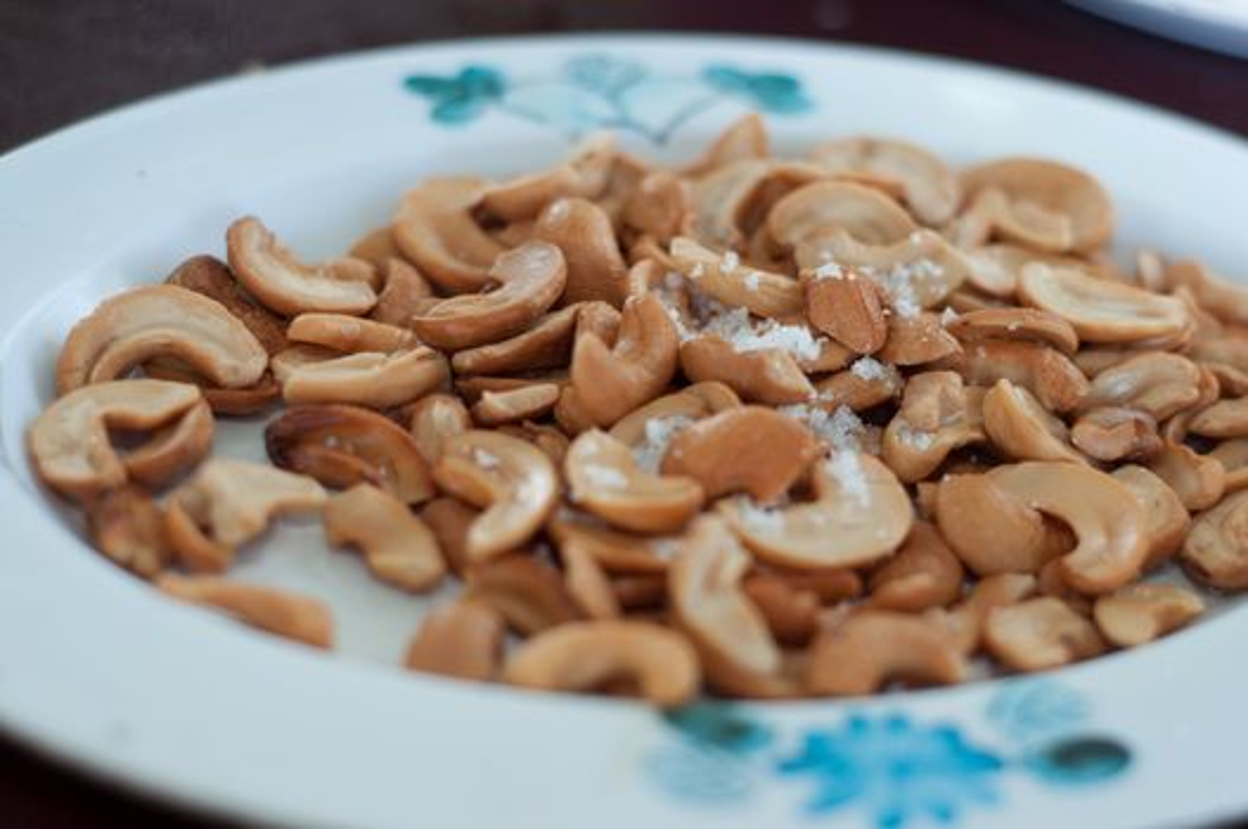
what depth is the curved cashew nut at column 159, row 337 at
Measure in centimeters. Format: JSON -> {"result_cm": 32.6}
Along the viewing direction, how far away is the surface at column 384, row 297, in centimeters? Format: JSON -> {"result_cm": 34.4}
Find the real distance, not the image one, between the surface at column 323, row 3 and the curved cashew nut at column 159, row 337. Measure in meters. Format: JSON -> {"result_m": 0.164}
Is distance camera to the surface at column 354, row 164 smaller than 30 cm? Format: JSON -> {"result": false}
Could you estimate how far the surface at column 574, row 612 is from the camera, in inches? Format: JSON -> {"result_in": 11.6}
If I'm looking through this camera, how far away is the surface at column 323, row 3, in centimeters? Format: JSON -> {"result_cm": 47.4}
